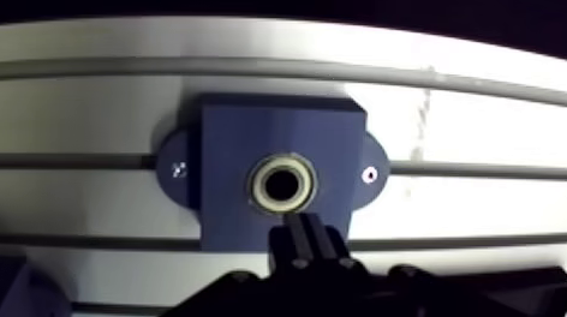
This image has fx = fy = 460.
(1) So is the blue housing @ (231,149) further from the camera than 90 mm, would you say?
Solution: Yes
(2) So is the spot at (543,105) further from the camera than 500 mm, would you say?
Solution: No
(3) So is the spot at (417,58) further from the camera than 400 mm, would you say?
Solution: No
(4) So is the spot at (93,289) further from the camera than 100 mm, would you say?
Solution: Yes
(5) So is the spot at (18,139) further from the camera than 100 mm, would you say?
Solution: Yes
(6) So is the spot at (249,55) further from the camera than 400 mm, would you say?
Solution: No
